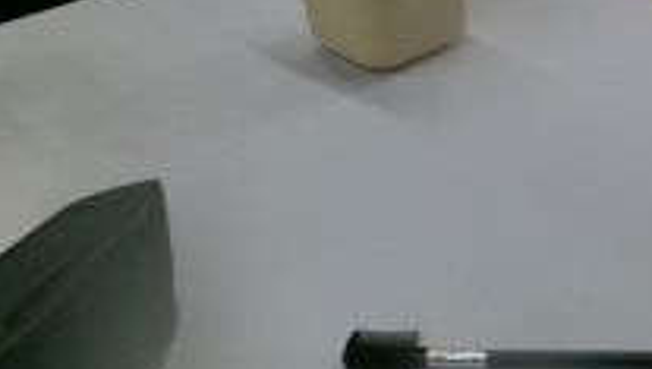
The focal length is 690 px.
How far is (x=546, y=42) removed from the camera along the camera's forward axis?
1.320 ft

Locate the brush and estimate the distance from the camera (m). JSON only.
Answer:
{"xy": [587, 357], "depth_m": 0.215}

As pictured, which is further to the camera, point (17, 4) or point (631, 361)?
point (17, 4)

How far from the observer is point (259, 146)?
36.5 centimetres

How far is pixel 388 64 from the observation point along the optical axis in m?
0.400

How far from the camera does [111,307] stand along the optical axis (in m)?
0.081

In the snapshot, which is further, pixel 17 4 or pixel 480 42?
pixel 17 4

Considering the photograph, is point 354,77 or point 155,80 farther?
point 155,80

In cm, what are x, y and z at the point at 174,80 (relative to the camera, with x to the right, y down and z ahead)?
(-9.2, -6.6, 44.6)

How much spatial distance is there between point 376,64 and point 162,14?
0.728 feet

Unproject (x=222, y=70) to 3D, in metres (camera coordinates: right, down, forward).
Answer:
(-0.064, -0.072, 0.446)

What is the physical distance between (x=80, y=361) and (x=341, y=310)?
0.623 feet

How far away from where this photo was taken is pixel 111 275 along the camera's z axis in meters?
0.081

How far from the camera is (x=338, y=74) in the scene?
416 mm

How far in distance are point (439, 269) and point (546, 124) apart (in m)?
0.113

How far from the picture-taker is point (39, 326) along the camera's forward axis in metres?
0.068

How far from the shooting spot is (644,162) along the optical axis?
0.962 feet
